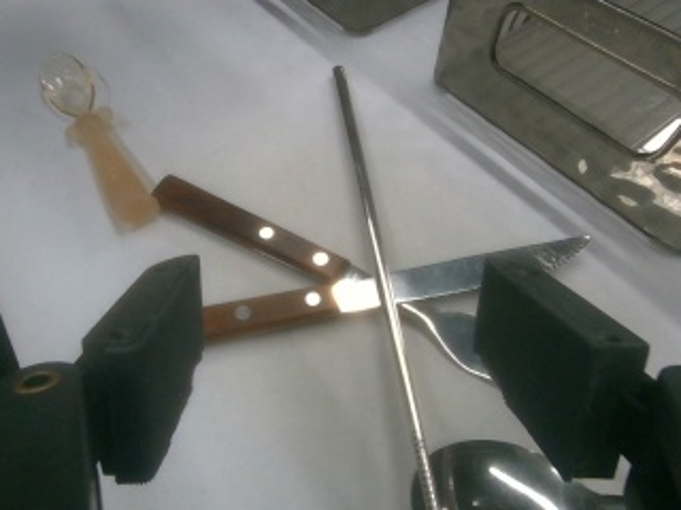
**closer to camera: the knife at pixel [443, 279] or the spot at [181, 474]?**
spot at [181, 474]

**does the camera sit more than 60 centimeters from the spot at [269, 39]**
nope

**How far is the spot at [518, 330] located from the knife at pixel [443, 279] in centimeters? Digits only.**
10.0

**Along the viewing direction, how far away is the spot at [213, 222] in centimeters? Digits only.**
20.1

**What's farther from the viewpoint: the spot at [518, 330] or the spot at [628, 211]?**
spot at [628, 211]

